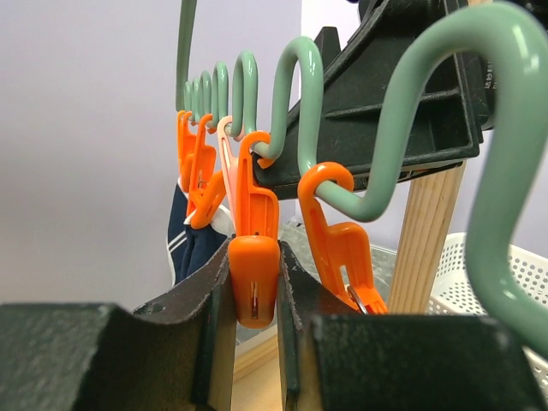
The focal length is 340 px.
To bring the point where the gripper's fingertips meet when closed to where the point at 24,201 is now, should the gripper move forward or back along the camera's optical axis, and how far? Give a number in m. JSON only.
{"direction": "forward", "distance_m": 0.173}

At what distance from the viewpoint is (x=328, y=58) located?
0.194 metres

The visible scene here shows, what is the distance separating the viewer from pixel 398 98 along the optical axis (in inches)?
2.96

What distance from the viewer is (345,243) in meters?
0.111

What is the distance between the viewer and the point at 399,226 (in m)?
0.756

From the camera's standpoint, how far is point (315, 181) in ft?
0.337

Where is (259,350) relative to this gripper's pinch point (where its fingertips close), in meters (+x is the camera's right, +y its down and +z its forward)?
(-0.014, 0.195, 0.347)

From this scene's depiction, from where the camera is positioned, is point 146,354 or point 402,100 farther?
point 402,100

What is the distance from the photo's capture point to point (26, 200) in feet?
1.060

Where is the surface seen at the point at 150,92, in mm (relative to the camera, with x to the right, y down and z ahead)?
(-154, -145, 419)

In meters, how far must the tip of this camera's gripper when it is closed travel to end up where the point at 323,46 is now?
0.126

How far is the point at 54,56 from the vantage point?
0.317 m

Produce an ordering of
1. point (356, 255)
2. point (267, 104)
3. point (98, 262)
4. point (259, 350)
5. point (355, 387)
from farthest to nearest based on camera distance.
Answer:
point (267, 104)
point (259, 350)
point (98, 262)
point (356, 255)
point (355, 387)

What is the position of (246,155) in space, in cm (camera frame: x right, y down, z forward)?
(-0.9, -1.8, 11.8)

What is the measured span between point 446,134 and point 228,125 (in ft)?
0.281

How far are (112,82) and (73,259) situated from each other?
204mm

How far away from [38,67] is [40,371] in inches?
14.55

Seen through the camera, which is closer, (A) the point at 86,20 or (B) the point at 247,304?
(B) the point at 247,304

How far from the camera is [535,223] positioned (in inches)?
24.53

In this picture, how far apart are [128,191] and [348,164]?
367 millimetres

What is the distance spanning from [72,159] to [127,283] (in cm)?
18.3

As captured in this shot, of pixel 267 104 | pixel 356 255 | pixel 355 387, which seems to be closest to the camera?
pixel 355 387

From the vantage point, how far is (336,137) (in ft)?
0.404

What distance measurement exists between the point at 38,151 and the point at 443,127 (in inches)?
13.98

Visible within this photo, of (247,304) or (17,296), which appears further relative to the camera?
(17,296)

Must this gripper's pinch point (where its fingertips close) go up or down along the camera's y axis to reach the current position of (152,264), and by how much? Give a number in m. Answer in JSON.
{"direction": "down", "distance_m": 0.064}

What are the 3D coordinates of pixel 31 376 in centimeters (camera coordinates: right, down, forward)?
(-2.2, 1.5, 3.0)
